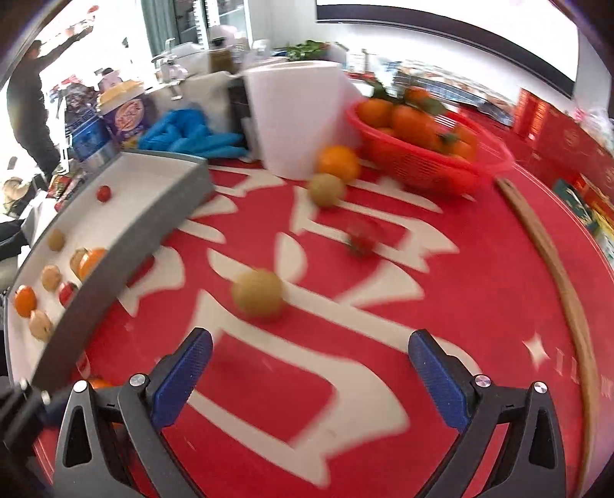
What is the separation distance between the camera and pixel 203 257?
0.153 metres

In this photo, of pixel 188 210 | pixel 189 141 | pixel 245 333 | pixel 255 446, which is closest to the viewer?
pixel 255 446

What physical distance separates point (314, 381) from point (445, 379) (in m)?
0.061

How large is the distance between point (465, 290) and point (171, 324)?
7.25 inches

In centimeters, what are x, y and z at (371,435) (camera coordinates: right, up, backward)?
(2.9, -8.0, -8.6)

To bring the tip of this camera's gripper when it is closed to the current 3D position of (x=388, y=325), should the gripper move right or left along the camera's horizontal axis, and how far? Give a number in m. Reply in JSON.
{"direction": "right", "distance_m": 0.041}

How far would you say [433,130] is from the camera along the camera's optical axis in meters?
0.149

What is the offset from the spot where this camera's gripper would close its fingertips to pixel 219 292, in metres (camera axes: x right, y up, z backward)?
(-0.055, 0.018, -0.006)

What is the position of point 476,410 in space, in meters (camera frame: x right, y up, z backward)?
(0.051, -0.045, -0.048)

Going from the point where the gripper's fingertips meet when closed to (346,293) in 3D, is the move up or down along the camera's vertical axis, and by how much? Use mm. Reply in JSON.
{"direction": "up", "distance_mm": 19}

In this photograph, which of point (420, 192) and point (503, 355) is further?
point (420, 192)

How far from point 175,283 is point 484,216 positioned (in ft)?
0.830

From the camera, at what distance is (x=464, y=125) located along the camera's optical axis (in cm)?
19.6

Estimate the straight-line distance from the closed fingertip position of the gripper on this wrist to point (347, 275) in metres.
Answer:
0.037

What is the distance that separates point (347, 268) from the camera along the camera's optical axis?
14.2 centimetres

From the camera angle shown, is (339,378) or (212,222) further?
(212,222)

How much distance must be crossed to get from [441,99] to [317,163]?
1.349 meters

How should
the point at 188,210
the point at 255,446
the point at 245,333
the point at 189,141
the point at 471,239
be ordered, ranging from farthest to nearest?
the point at 189,141 > the point at 188,210 > the point at 471,239 > the point at 245,333 > the point at 255,446

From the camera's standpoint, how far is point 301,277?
5.50 inches

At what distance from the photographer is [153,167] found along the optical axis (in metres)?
0.222

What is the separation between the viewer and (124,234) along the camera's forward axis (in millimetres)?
125

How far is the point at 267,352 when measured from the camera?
0.114 m

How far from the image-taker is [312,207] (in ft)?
0.579

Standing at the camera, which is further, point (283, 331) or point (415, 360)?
point (283, 331)

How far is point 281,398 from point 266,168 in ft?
0.640

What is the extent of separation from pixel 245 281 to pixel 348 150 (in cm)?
13.2

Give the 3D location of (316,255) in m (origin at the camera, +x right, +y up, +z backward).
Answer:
(0.004, 0.004, -0.149)
